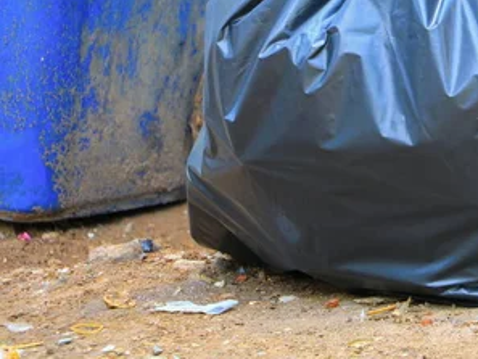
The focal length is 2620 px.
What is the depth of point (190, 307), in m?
4.25
